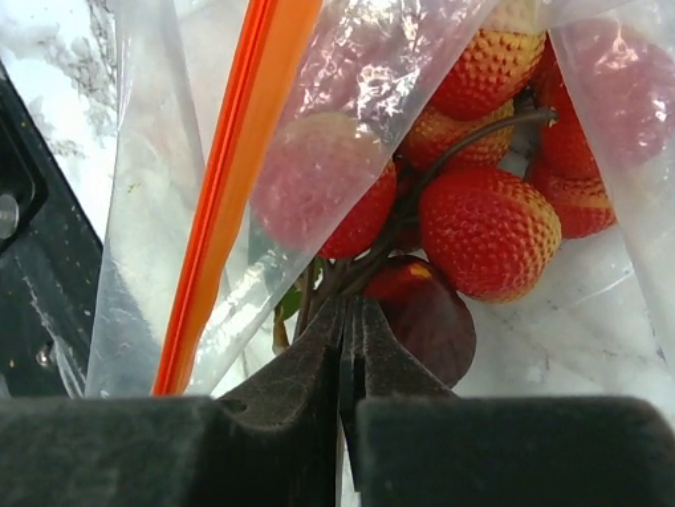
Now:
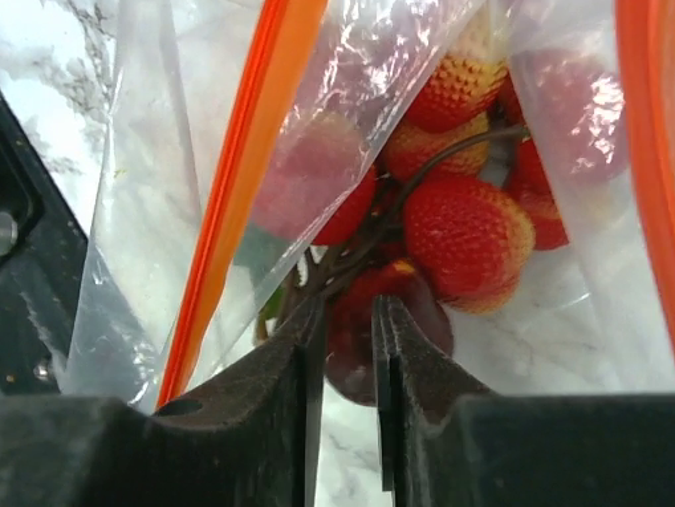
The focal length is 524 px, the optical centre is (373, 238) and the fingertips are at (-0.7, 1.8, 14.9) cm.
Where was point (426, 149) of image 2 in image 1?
[448, 137]
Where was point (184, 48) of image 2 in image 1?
[187, 31]
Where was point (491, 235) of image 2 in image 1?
[510, 233]
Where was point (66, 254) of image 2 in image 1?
[70, 239]
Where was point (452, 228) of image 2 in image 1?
[468, 227]
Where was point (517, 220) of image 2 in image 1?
[540, 215]
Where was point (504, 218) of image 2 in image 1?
[525, 214]
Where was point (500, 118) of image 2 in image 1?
[526, 100]
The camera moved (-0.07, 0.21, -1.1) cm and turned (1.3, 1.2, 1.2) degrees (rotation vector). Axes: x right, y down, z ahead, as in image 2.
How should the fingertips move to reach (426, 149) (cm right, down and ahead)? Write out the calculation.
Match in image 1: (448, 137)
Lens distortion: small
Corrected for the turn = (448, 137) rotated by (-1.3, -1.2, -1.2) degrees = (435, 148)
Disparity in x = 435 - 426 = 9 px, too small to triangulate
Depth ≈ 18.1 cm
Right of the camera = (x - centre x) * depth / focal length = (426 - 373) * 18.1 / 524 = 1.8 cm
Down from the camera = (y - centre y) * depth / focal length = (149 - 238) * 18.1 / 524 = -3.1 cm
Offset = (right, down, depth) - fingertips = (1.8, -3.1, 18.1) - (-0.7, 1.8, 14.9) = (2.5, -4.9, 3.2) cm
Is that point where the fingertips would close? no
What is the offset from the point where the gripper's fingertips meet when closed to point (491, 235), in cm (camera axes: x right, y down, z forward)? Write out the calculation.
Match in image 1: (510, 233)
Lens distortion: small
Corrected for the turn = (510, 233) rotated by (-1.3, -1.2, -1.2) degrees = (498, 242)
Disparity in x = 498 - 491 = 7 px, too small to triangulate
Depth ≈ 16.6 cm
Right of the camera = (x - centre x) * depth / focal length = (491 - 373) * 16.6 / 524 = 3.7 cm
Down from the camera = (y - centre y) * depth / focal length = (235 - 238) * 16.6 / 524 = -0.1 cm
Offset = (right, down, depth) - fingertips = (3.7, -0.1, 16.6) - (-0.7, 1.8, 14.9) = (4.4, -1.9, 1.7) cm
Is that point where the fingertips would close? no
